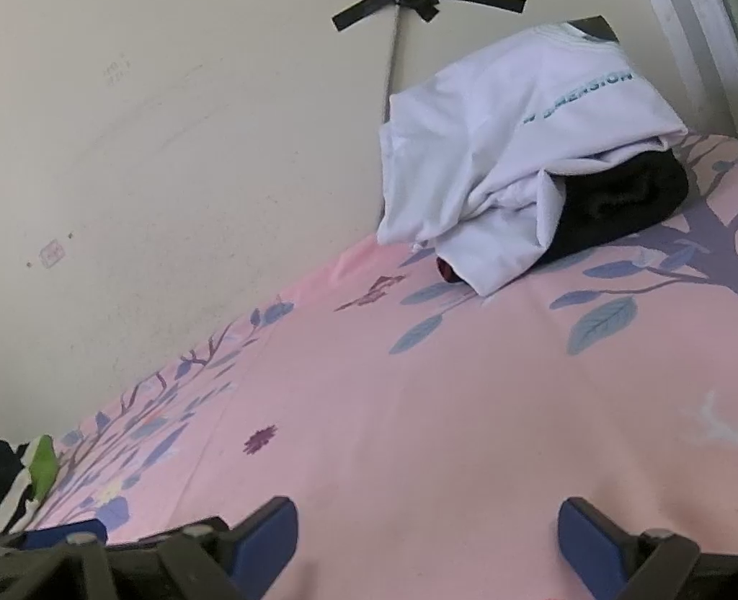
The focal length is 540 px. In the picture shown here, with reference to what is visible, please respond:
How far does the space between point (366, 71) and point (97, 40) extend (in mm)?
309

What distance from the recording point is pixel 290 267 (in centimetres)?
59.0

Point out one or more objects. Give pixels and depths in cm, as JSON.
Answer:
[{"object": "pink floral bed sheet", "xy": [492, 402], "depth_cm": 22.4}, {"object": "black garment", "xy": [623, 192], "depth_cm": 29.3}, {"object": "white T-shirt", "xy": [507, 135], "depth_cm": 34.1}]

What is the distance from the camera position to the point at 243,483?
0.277 m

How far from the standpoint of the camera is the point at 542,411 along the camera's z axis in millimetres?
200

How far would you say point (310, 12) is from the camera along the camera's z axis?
50.1 centimetres

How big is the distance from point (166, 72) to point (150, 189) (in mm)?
130

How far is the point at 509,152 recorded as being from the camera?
1.083 feet

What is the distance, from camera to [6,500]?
1.467 ft

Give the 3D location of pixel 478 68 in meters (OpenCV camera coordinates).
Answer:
(0.077, -0.179, 0.376)

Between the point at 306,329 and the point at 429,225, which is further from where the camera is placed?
the point at 306,329

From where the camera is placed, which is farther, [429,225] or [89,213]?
[89,213]

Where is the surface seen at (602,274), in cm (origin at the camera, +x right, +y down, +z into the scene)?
(12.5, -1.7, 26.9)

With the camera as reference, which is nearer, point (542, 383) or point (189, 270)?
point (542, 383)

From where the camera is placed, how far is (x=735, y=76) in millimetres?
411

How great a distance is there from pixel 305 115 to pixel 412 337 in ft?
1.037

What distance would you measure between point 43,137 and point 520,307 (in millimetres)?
565

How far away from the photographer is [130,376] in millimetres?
626
